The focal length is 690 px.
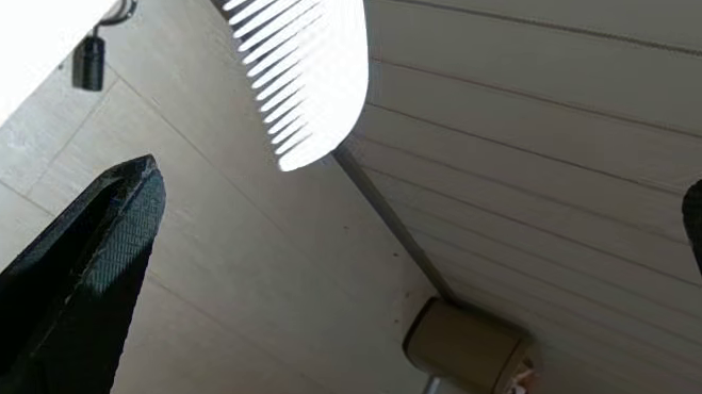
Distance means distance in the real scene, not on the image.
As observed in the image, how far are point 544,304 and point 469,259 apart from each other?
18.7 cm

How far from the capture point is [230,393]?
1.343 metres

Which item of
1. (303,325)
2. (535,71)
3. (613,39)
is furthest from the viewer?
(303,325)

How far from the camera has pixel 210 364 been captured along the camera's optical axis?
127.3 centimetres

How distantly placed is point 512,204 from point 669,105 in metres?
0.434

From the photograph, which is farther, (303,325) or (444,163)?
(303,325)

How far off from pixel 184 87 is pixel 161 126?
67 millimetres

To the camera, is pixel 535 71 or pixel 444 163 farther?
pixel 444 163

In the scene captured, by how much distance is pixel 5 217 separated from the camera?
0.888 meters

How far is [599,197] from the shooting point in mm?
882

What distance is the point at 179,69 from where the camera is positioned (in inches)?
39.86

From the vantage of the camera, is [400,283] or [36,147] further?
[400,283]

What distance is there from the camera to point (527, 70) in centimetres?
72.9

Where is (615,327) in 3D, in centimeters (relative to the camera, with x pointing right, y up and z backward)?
(50.5, -25.1, -129.4)

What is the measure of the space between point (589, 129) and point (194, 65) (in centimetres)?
57.9

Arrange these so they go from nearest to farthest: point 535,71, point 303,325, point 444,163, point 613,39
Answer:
1. point 613,39
2. point 535,71
3. point 444,163
4. point 303,325

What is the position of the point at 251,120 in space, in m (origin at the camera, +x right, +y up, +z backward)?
(-0.166, 0.126, -1.155)

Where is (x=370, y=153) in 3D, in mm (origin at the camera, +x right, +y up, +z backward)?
(33, 75, -1213)

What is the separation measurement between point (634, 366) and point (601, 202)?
714 millimetres

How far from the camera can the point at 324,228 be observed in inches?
54.53

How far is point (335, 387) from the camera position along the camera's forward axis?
1620 millimetres

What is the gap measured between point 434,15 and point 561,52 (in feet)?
0.475

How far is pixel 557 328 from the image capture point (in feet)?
4.954
